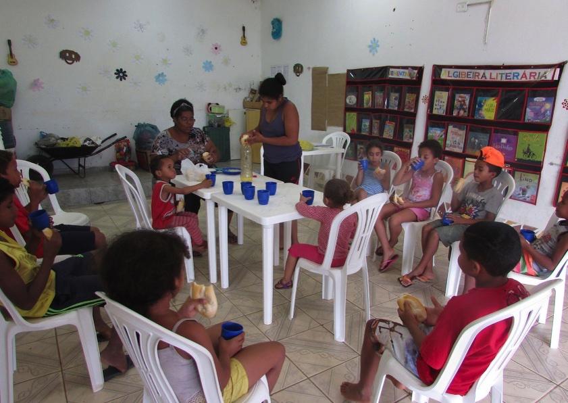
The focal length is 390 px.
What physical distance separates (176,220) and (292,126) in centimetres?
115

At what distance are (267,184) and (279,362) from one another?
4.29 feet

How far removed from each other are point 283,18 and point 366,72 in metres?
2.13

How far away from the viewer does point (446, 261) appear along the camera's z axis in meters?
3.26

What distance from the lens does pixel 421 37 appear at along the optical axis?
13.4ft

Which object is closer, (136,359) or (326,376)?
(136,359)

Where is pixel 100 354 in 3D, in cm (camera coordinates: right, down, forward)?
(-90, 75, 190)

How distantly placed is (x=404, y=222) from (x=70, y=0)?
523 cm

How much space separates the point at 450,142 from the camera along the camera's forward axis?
395 centimetres

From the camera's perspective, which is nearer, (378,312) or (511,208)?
(378,312)

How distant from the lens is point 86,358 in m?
1.75

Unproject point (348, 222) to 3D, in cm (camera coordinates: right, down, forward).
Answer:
(36, 12, 215)

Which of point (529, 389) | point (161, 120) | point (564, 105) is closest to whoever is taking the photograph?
point (529, 389)

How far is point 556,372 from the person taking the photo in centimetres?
195

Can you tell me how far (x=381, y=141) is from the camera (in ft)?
15.5

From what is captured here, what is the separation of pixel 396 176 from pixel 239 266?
1.49 m

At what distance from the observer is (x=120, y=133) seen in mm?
5906

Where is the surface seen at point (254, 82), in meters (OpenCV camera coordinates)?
(-0.52, -2.12, 6.91)

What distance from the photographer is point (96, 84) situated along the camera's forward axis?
5.58m

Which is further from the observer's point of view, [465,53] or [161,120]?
[161,120]

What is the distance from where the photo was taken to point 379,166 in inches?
130

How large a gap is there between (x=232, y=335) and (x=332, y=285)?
1.43 metres

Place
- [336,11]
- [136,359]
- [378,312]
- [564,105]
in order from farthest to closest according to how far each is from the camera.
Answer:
[336,11] → [564,105] → [378,312] → [136,359]
